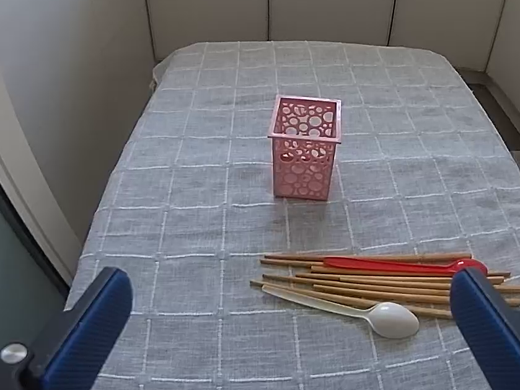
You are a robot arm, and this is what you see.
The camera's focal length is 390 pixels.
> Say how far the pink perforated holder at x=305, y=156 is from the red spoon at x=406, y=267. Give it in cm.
Estimated: 16.4 cm.
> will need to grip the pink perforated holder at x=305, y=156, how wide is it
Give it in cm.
About 6.9 cm.
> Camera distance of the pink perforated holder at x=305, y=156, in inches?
Roughly 16.4 in.
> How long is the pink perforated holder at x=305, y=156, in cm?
About 12.1 cm.
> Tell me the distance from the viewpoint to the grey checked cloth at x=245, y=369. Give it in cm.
Estimated at 30.9 cm.
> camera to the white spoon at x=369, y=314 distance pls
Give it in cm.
It's roughly 34.7 cm from the lens.
